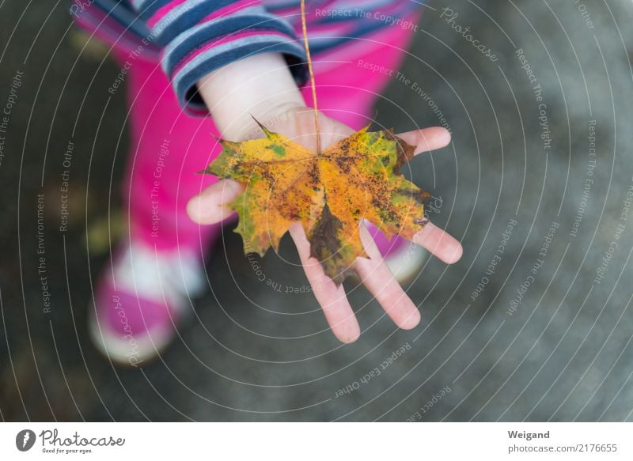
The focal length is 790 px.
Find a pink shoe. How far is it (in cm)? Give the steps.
Pixel: (142, 302)
Edge pixels: (104, 353), (182, 250)
Size in the image = sqrt((182 - 104)^2 + (353 - 250)^2) = 129 px
Actual size ≈ 12.0 cm
Distance from the camera = focal length * actual size / size in the image = 790 * 12.0 / 129 = 73.5 cm
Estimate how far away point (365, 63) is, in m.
0.74
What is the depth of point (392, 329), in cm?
75.7
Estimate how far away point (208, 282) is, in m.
0.74
